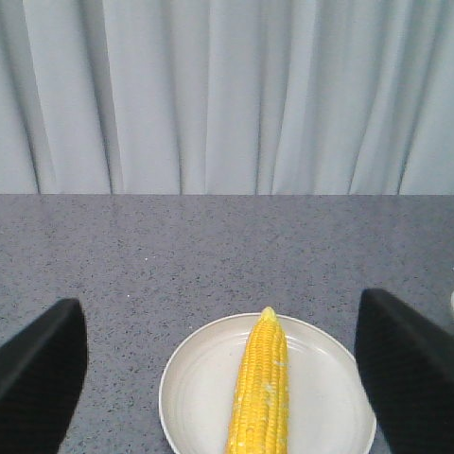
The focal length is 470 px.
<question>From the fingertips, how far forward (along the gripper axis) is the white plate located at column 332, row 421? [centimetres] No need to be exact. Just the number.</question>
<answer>22</answer>
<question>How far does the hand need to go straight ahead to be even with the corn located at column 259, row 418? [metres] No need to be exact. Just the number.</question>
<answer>0.19</answer>
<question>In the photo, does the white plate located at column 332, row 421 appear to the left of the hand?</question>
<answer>nope</answer>
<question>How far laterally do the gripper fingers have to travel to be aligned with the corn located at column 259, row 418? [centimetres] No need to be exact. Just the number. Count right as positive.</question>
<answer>3</answer>
